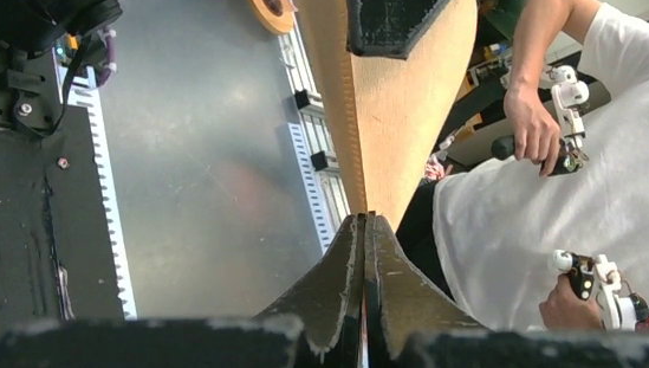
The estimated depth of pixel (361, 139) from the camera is 13.8 cm.
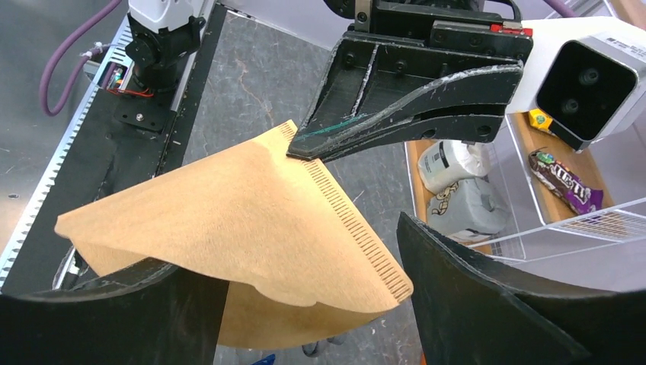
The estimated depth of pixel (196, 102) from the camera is 57.5 cm.
